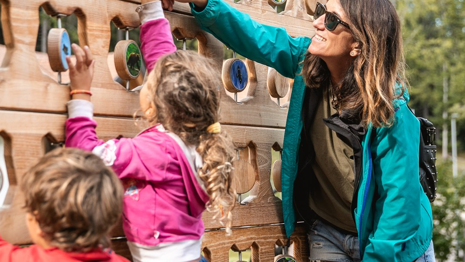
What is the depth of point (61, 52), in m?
2.38
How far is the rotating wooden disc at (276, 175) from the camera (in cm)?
347.1
